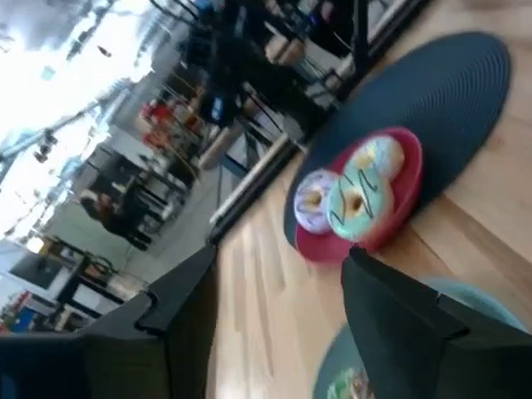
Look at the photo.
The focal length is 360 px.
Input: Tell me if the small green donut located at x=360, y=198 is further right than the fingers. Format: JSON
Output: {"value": true}
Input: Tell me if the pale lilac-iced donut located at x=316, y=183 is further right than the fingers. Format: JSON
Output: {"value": true}
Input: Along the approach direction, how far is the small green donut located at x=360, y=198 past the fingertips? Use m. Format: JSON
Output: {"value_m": 0.286}
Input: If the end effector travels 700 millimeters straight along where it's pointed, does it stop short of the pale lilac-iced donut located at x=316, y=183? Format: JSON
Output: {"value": false}
